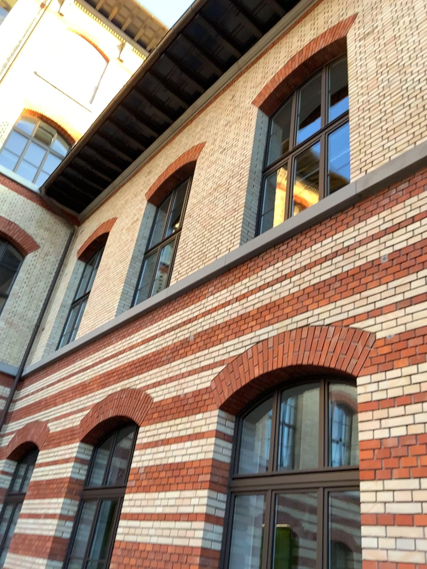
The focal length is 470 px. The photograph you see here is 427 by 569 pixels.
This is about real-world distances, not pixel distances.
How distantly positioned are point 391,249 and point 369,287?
14.6 inches

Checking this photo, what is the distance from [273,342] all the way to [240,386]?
0.57 meters

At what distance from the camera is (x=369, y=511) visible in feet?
10.5

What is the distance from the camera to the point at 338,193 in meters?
4.85

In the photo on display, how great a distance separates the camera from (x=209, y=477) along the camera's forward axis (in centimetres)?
470

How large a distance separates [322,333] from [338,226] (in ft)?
3.77

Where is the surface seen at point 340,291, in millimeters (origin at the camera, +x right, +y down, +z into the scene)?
(1178, 115, 4371)

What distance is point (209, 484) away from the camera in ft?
15.3

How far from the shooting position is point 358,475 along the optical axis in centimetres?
341

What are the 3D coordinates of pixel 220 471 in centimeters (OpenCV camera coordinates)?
(7, 189, 466)

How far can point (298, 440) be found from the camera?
14.2ft

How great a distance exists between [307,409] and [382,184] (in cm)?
223

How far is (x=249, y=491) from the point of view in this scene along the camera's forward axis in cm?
448

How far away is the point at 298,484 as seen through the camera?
408 centimetres

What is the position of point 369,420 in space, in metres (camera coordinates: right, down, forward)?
(1.17, 1.06, 3.54)

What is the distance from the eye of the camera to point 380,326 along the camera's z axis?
3828 mm
